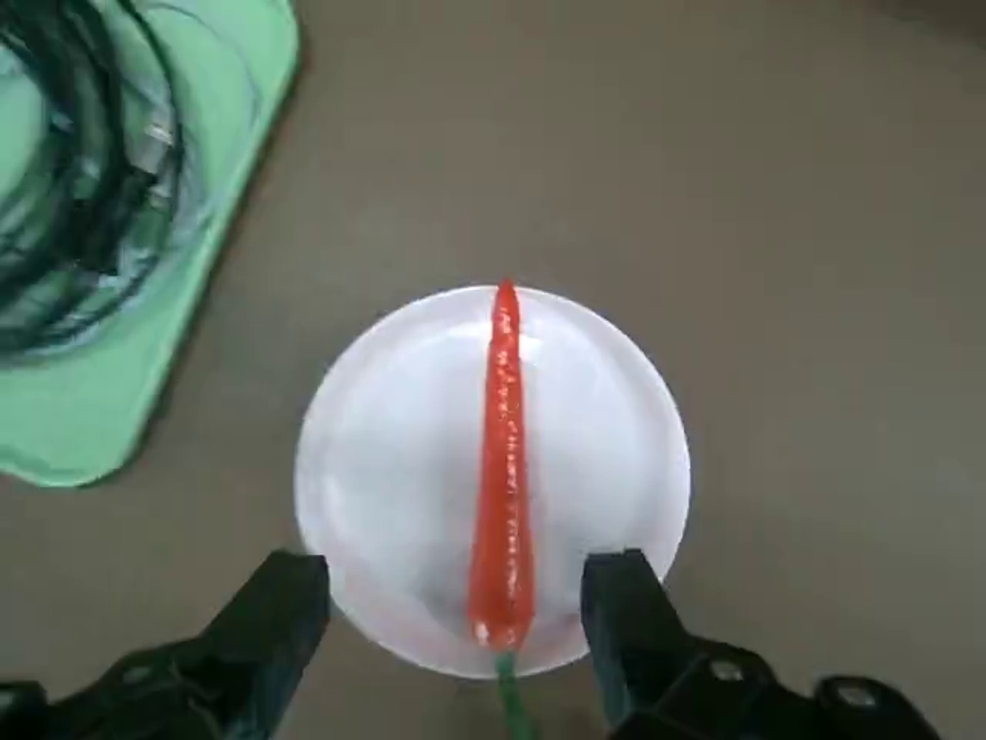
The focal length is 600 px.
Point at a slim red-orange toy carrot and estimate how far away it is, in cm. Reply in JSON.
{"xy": [501, 464], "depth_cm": 27.3}
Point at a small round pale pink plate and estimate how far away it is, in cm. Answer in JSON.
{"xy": [385, 464], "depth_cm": 28.7}
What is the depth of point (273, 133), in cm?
29.3
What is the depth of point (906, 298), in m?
0.30
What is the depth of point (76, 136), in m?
0.28
